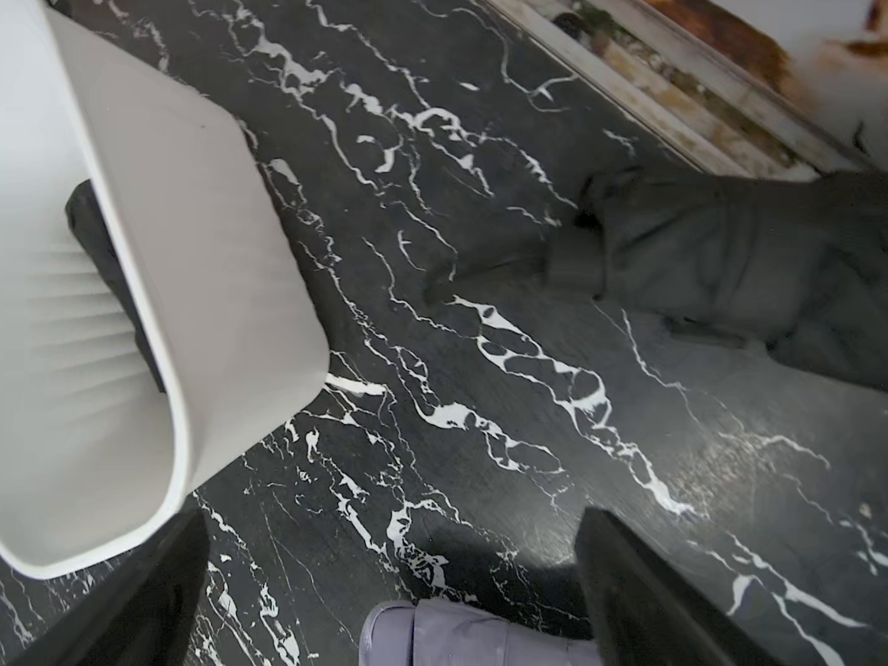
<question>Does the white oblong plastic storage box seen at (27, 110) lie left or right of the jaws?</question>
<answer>My answer: left.</answer>
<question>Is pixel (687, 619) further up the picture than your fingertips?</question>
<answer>No.</answer>
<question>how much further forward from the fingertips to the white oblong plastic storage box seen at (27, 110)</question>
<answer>0.212 meters.</answer>
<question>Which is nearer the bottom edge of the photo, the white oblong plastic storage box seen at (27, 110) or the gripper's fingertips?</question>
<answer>The gripper's fingertips are nearer the bottom of the photo than the white oblong plastic storage box seen at (27, 110).</answer>
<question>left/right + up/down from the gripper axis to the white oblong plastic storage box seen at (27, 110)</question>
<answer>It's 0.223 meters left and 0.063 meters up.</answer>
